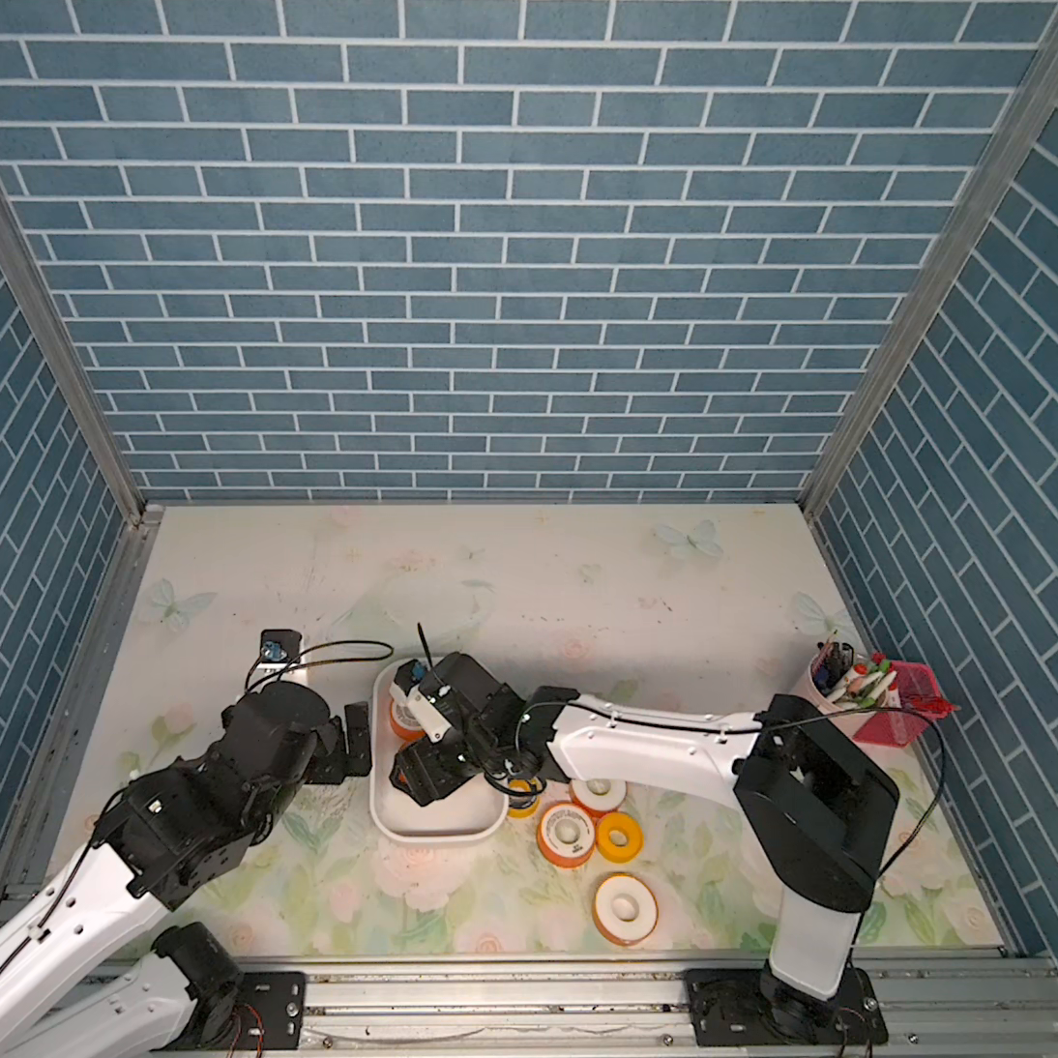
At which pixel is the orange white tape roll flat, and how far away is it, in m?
(566, 833), 0.871 m
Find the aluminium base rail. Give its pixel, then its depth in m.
(368, 1013), 0.768 m
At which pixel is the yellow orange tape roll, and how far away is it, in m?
(620, 839), 0.871 m
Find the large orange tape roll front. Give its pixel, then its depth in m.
(626, 912), 0.820 m
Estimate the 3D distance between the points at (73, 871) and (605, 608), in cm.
81.9
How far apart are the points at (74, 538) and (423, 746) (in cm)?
66.7
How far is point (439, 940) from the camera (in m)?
0.801
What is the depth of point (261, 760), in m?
0.522
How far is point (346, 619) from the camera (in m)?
1.081
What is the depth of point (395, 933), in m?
0.806
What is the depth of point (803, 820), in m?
0.471
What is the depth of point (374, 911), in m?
0.822
